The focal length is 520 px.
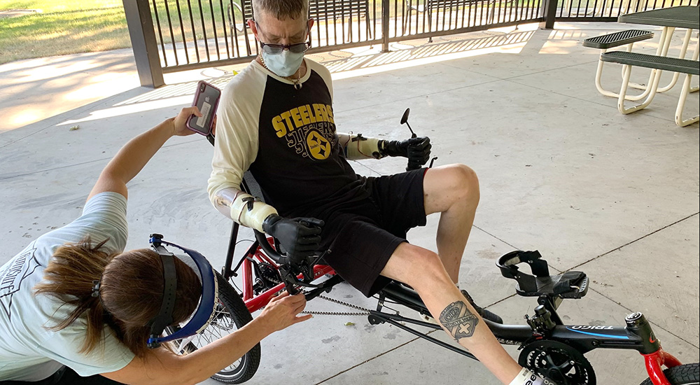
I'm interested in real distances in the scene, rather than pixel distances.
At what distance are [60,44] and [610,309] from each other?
8.95 metres

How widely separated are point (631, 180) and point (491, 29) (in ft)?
18.1

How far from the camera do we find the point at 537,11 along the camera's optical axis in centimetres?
834

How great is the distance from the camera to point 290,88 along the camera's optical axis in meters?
1.83

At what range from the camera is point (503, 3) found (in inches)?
420

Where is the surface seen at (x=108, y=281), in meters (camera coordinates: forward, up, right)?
(1.17, -0.20, -0.54)

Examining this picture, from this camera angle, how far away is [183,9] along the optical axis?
1230 cm

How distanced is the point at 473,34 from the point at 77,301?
7.95 metres

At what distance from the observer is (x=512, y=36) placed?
7895 millimetres

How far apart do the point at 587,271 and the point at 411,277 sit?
1327 mm

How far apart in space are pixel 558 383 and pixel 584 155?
8.12 ft

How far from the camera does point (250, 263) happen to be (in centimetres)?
208

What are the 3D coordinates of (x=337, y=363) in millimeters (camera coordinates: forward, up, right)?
(1998, -659, -47)

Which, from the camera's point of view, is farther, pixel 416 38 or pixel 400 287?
pixel 416 38

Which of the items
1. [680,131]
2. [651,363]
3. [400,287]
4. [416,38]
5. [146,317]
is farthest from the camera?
[416,38]

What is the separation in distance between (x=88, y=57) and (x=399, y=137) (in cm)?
553

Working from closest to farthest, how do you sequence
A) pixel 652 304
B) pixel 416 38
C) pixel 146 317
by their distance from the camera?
pixel 146 317
pixel 652 304
pixel 416 38

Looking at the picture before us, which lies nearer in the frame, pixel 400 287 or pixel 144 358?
pixel 144 358

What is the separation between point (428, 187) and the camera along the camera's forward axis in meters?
1.85

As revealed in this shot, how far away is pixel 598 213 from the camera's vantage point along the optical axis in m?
2.95

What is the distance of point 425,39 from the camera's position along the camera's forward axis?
26.0 ft

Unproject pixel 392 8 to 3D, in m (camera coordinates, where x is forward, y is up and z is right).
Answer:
(11.07, 3.92, 0.90)

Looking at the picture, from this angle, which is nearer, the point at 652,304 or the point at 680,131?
the point at 652,304
